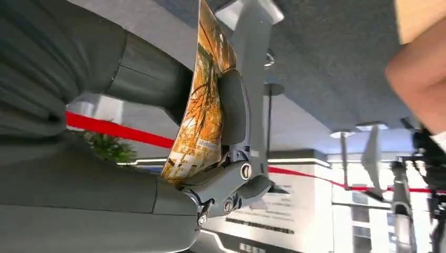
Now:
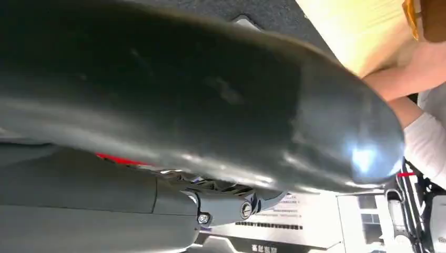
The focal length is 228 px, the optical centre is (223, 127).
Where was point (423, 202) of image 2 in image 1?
[433, 220]
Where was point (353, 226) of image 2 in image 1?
[343, 238]
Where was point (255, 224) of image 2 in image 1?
[246, 223]
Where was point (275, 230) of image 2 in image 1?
[266, 231]
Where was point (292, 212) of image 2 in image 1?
[285, 215]
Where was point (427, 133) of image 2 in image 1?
out of view
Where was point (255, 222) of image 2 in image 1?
[246, 221]
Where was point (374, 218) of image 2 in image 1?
[366, 232]
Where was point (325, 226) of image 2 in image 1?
[317, 234]
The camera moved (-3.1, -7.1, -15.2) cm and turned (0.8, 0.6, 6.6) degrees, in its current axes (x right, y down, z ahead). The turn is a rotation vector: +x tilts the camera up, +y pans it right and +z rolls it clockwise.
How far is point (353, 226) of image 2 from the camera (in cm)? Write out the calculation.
Match in image 1: (343, 238)
Lens distortion: small
With the camera's turn undone = (343, 238) rotated by (-0.8, -0.6, -6.6) degrees = (353, 227)
Disparity in y = 227 - 226 = 1 px, too small to triangulate
Estimated depth ≈ 532.8 cm
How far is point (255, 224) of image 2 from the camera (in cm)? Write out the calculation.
Match in image 1: (246, 223)
Lens distortion: small
With the camera's turn undone = (246, 223) rotated by (-0.8, -0.6, -6.6) degrees = (255, 223)
Disparity in y = 223 - 224 = -1 px, too small to triangulate
Estimated depth ≈ 585.7 cm
